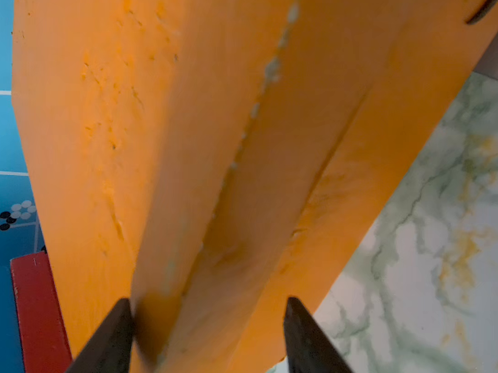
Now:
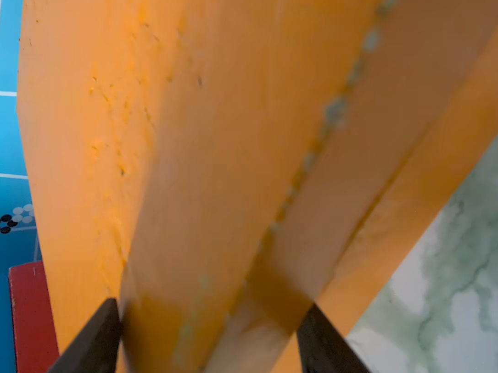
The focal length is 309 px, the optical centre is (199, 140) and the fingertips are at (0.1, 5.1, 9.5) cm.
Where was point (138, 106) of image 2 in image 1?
[125, 85]
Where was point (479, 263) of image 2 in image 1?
[415, 197]
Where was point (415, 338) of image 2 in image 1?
[369, 270]
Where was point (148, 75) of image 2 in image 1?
[133, 57]
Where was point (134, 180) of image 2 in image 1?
[124, 152]
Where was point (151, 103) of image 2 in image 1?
[137, 81]
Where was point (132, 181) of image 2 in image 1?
[123, 153]
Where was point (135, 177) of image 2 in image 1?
[125, 149]
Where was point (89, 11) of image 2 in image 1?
[74, 1]
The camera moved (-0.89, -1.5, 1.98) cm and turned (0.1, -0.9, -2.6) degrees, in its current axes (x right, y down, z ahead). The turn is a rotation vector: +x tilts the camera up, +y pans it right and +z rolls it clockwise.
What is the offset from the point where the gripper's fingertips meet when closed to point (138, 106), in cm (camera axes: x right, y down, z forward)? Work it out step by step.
Match in image 1: (125, 85)
Lens distortion: small, but non-square pixels can throw off triangulation
Depth: about 8.9 cm
Right of the camera = (x - centre x) * depth / focal length = (138 - 199) * 8.9 / 309 = -1.8 cm
Down from the camera = (y - centre y) * depth / focal length = (106 - 140) * 8.9 / 309 = -1.0 cm
Offset = (right, down, depth) - fingertips = (-1.8, -1.0, 8.9) - (0.1, 5.1, 9.5) = (-1.9, -6.1, -0.6) cm
Between the fingers? no
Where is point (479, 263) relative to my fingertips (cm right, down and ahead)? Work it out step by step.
Match in image 1: (415, 197)
Lens distortion: small
With the camera's turn undone = (415, 197) rotated by (-0.1, 0.9, 2.6) degrees = (420, 208)
Parallax in x = 420 - 479 = -59 px
Pixels from centre = 420 - 199 = 221 px
Depth = (focal length * move right - pixels from centre * move ahead) / parallax = (309 * (-0.89) - 221 * 1.98) / (-59) = (-275.01 - 437.58) / (-59) = -712.59 / (-59) = 12.1 cm
Right of the camera: about 11.0 cm
Down from the camera: about 4.5 cm
Offset = (right, down, depth) - fingertips = (11.0, 4.5, 12.1) - (0.1, 5.1, 9.5) = (10.9, -0.6, 2.6) cm
Between the fingers? no
